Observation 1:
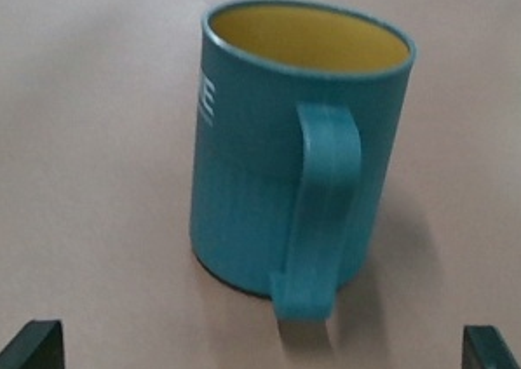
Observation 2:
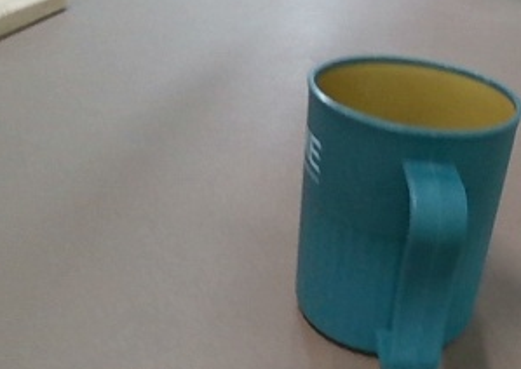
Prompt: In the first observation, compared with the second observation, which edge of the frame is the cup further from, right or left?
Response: right

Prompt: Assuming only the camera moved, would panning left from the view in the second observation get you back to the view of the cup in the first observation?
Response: no

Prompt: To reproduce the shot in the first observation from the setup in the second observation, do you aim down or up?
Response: down

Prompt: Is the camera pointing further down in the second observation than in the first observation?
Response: no

